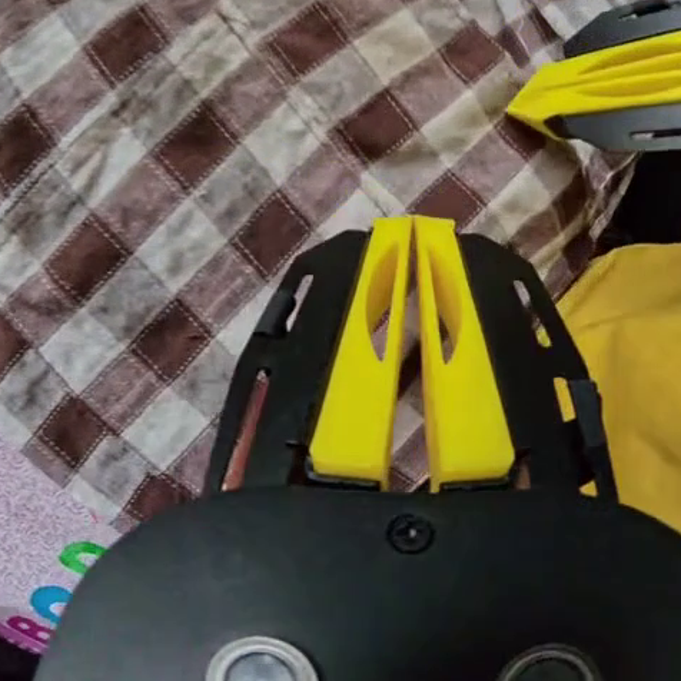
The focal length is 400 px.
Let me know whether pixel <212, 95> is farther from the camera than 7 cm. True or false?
True.
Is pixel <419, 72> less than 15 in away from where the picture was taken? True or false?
True.
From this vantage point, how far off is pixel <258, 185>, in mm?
Roughly 196 mm from the viewpoint.
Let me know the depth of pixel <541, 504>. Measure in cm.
5.4 cm, roughly.
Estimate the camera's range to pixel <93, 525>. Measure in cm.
Roughly 22.1 cm from the viewpoint.
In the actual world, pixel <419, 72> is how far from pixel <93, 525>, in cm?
That's roughly 33.7 cm.
